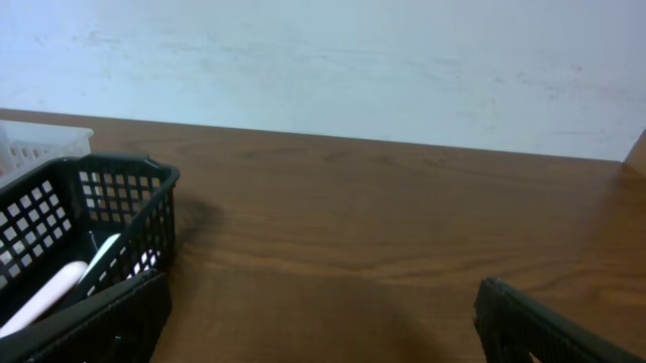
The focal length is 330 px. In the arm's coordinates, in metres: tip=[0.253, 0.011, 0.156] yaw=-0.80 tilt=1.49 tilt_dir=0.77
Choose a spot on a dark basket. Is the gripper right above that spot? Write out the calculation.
Dark basket: pixel (93, 197)
Where the gripper would land: below the picture
Error right in the picture ≈ -0.228 m
Error up in the picture ≈ 0.210 m
Picture right, in the arm's axes = (cos(yaw), sin(yaw)) = (cos(-0.80), sin(-0.80)) = (0.697, -0.717)
Picture up, in the arm's axes = (-sin(yaw), cos(yaw)) = (0.717, 0.697)
Move = error right · picture right + error up · picture up = -0.228 · (0.697, -0.717) + 0.210 · (0.717, 0.697) = (-0.008, 0.310) m
Target = tip + move = (0.253, 0.011) + (-0.008, 0.310) = (0.245, 0.321) m
Length of the move = √((-0.008)² + 0.310²) = 0.310 m
Lined up (within 0.02 m)? 0.310 ≥ 0.02, so no
